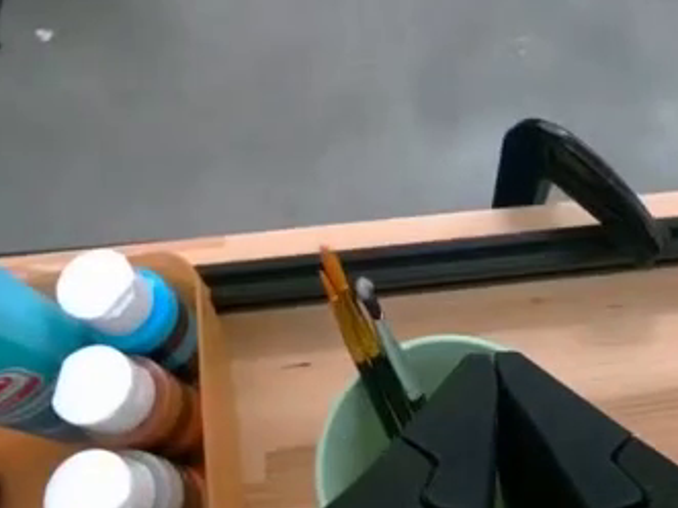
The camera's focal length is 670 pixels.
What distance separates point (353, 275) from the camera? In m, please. Around 0.332 m.
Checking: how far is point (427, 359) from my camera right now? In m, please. 0.226 m, roughly.
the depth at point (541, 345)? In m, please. 0.317 m, roughly.
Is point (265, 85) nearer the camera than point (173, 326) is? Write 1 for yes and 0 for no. 0
